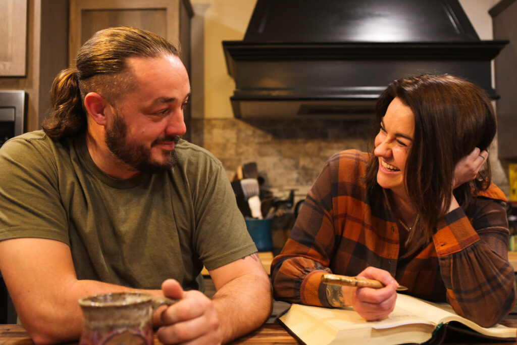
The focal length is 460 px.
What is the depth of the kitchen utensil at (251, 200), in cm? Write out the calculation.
Edge pixels: (248, 178), (255, 218)
Physical size ≈ 18.9 cm
Apparent size = √((255 - 248)² + (218 - 178)²) = 41 px
Distance from the camera = focal length × physical size / apparent size = 460 × 18.9 / 41 = 212.0 cm
